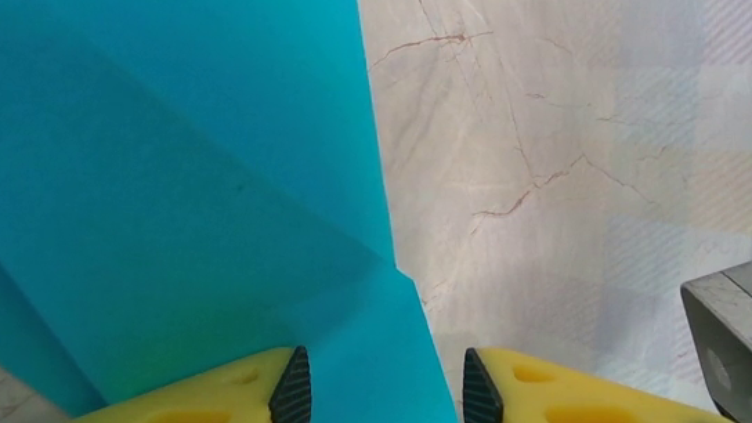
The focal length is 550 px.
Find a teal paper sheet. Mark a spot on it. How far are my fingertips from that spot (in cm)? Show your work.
Where the fingertips would meet: at (385, 375), depth ≈ 9.3 cm
Teal paper sheet: at (165, 261), depth ≈ 7.8 cm
Forward = object depth - fingertip depth = 7.8 - 9.3 = -1.5 cm
Right of the fingertips ≈ -3.2 cm
Down from the fingertips ≈ -2.2 cm
Distance = √(forward² + right² + down²) = √((-1.5)² + (-3.2)² + (-2.2)²) = 4.2 cm
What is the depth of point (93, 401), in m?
0.073
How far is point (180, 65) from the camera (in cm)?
7.6
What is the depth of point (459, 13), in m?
0.127
